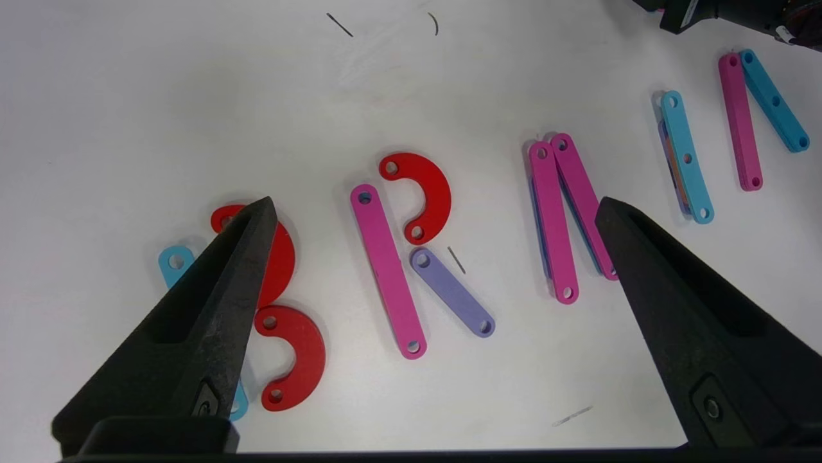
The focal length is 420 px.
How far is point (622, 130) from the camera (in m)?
0.354
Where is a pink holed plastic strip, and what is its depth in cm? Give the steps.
Position in the image: (381, 249)
Edges: (359, 185), (416, 358)
Size in pixels = √((416 - 359)² + (358 - 185)²) = 182 px
Actual size ≈ 13.2 cm
Distance from the camera = focal length × actual size / size in pixels = 420 × 13.2 / 182 = 30.5 cm
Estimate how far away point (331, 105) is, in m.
0.295
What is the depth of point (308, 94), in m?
0.291
